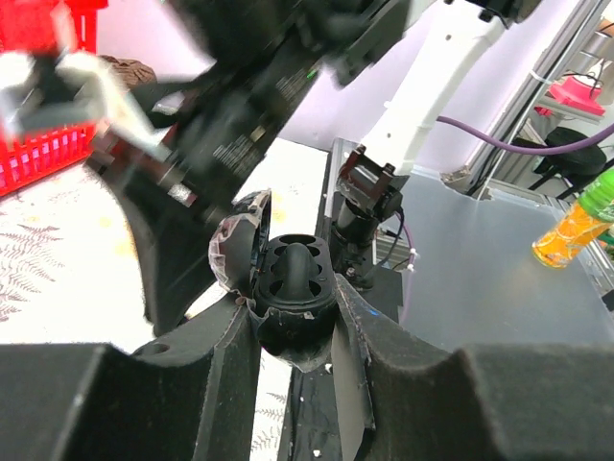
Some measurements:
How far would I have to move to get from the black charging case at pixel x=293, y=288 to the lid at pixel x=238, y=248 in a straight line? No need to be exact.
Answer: around 2 cm
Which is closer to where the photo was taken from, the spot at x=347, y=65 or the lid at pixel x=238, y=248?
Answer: the lid at pixel x=238, y=248
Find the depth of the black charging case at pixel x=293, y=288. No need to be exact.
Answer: around 11 cm
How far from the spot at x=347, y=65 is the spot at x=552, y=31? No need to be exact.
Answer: around 58 cm
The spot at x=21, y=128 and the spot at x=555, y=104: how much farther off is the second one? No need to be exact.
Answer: around 108 cm
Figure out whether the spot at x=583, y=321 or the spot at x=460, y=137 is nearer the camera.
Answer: the spot at x=583, y=321
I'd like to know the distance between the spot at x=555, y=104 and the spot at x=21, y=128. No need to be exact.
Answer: around 150 cm
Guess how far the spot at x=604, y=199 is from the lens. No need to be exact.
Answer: around 57 cm
